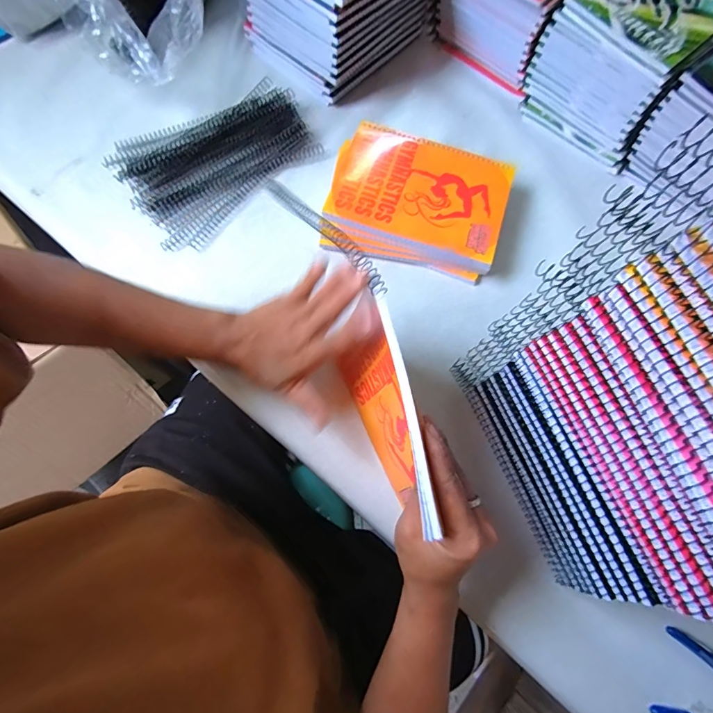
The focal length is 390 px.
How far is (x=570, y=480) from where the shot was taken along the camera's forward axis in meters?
0.312

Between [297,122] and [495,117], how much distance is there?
0.277 meters

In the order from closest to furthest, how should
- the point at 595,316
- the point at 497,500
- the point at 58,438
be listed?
the point at 595,316 → the point at 497,500 → the point at 58,438

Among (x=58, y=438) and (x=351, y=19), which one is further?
(x=58, y=438)

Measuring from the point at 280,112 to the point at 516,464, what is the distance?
499mm

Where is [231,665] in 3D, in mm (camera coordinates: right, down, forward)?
(-76, 188, 240)

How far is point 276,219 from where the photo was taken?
473 millimetres

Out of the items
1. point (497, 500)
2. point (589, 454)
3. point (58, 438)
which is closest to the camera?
point (589, 454)

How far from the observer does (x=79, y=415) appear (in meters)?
0.555

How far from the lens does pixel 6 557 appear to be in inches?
7.11

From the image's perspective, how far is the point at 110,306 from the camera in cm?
31.2

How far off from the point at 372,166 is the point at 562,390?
1.089 feet

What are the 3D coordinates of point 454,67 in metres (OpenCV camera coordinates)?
(0.143, -0.424, 0.577)

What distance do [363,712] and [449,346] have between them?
325mm

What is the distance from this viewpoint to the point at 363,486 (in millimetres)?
382

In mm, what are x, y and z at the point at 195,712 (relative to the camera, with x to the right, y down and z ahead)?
(-83, 184, 204)

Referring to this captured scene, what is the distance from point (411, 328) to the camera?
0.438 m

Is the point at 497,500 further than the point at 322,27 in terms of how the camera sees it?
No

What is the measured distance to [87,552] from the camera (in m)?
0.216

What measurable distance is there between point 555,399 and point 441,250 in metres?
0.218

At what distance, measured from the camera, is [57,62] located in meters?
0.532

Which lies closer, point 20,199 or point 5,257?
point 5,257
